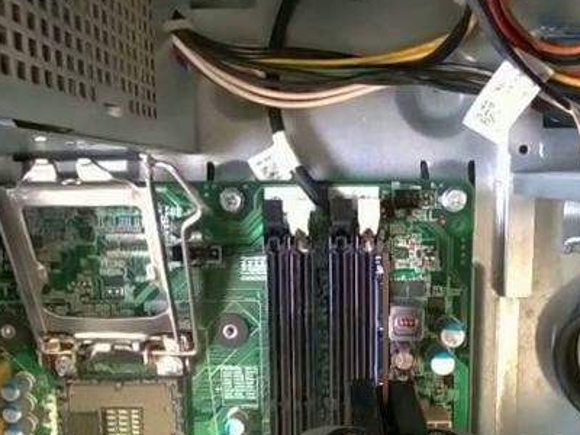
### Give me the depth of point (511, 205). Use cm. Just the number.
18.7

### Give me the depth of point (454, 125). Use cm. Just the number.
19.1

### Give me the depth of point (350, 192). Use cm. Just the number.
18.7

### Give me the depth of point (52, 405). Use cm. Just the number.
19.9

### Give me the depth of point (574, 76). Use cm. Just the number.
15.2

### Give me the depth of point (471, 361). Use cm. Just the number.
19.0

